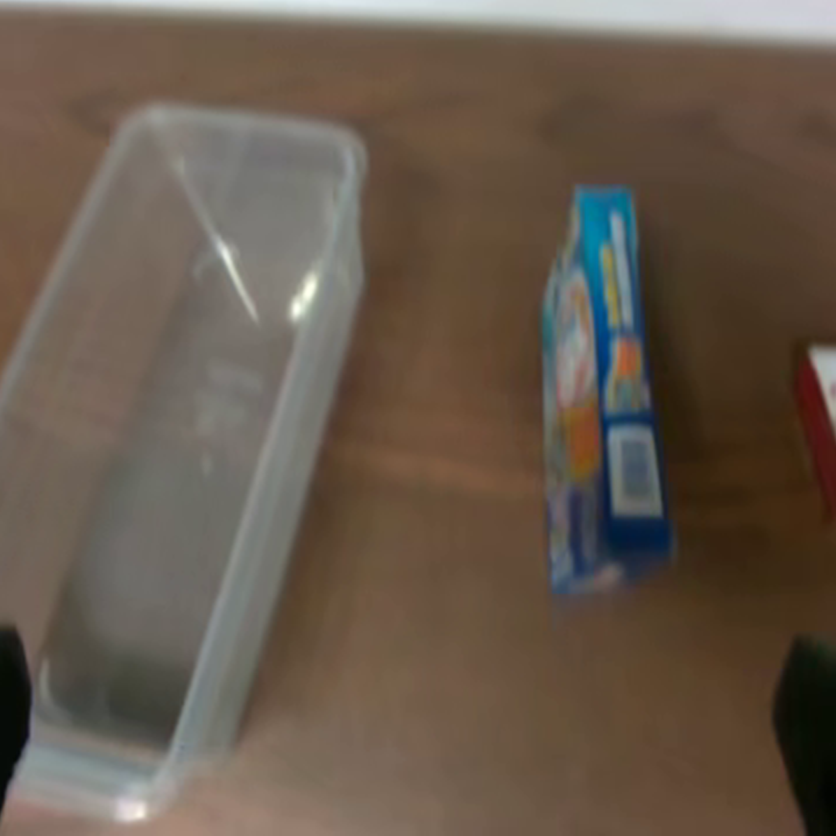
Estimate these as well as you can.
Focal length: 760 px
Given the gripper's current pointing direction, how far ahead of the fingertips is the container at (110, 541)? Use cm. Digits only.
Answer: 26.6
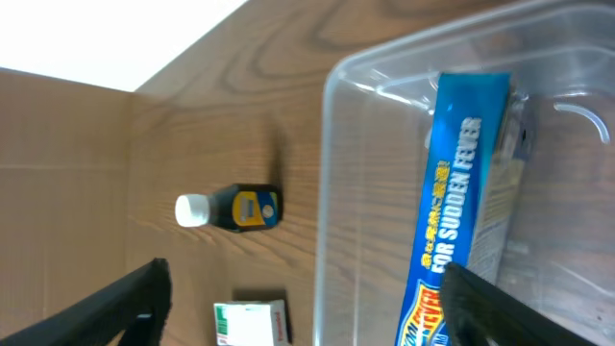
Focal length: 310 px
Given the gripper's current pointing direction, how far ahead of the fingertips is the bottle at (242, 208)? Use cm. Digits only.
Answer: 20.4
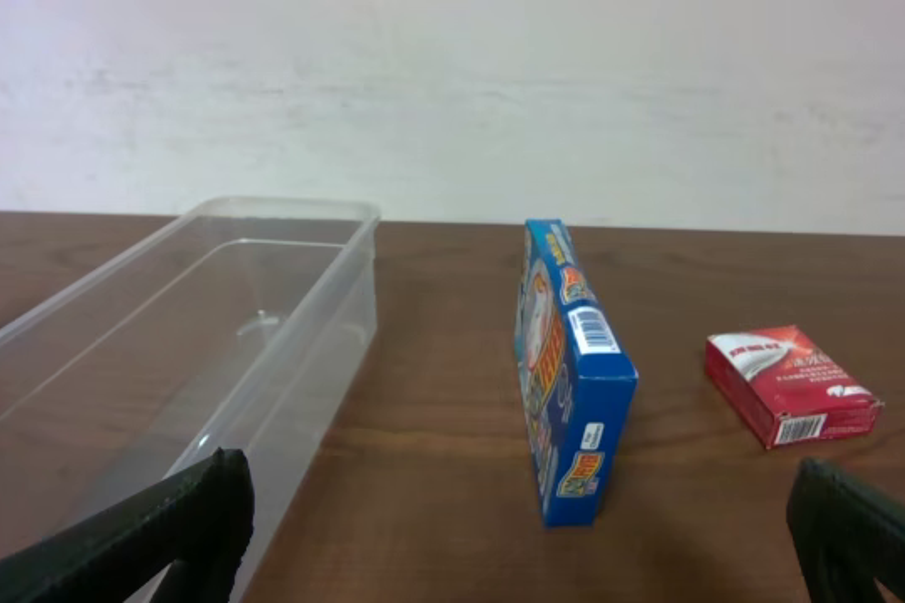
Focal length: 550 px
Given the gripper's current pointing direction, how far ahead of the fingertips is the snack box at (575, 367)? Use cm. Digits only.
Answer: 13.6
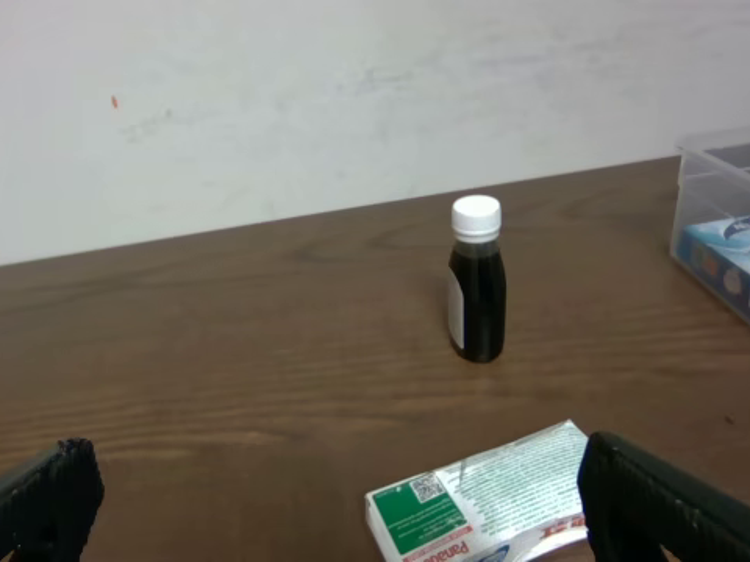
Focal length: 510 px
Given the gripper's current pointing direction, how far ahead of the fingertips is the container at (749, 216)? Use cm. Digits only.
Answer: 24.5
